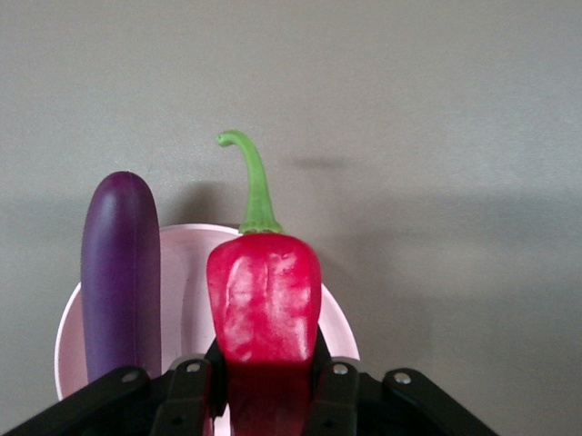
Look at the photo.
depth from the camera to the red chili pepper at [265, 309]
Roughly 117 millimeters.

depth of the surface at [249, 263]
Roughly 117 millimeters.

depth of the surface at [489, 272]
Roughly 220 millimeters.

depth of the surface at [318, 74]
Roughly 220 millimeters.

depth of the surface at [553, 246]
Roughly 215 millimeters.

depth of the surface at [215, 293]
Roughly 119 millimeters.

